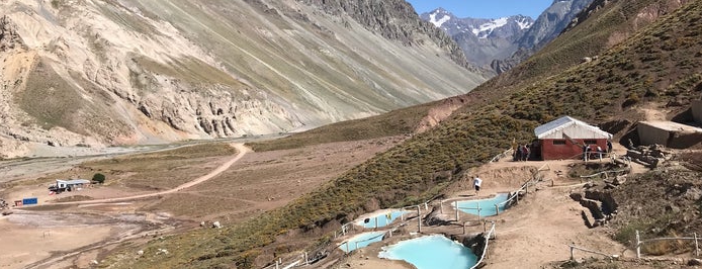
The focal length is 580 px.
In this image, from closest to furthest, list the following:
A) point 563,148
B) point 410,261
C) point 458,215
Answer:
point 410,261
point 458,215
point 563,148

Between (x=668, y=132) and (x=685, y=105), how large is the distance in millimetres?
6550

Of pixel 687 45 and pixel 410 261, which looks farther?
pixel 687 45

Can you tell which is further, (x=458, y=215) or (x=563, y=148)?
(x=563, y=148)

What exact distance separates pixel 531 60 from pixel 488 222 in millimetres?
57603

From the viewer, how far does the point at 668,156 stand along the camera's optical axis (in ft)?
72.9

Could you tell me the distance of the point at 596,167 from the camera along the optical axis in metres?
24.9

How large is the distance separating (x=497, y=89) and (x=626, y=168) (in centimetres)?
4904

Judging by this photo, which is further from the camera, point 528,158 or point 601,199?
point 528,158

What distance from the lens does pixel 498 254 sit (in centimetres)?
1660

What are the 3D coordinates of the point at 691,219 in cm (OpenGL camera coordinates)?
(884, -222, -1495)

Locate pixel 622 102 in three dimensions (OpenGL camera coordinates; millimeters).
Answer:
(16186, 1898, -34295)

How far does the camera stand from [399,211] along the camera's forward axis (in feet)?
88.5

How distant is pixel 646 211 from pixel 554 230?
2711 mm

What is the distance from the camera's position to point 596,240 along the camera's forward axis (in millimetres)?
16428

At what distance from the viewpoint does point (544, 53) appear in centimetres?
7702

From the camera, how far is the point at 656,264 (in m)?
13.3

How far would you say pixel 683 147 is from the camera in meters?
24.7

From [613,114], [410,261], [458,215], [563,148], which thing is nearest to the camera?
[410,261]

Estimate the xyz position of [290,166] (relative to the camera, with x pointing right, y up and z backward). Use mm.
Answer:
(-6785, -3594, -64869)

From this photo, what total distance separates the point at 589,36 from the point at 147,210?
169 feet

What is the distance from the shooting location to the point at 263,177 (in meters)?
60.4

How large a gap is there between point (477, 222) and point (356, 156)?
42.5 m
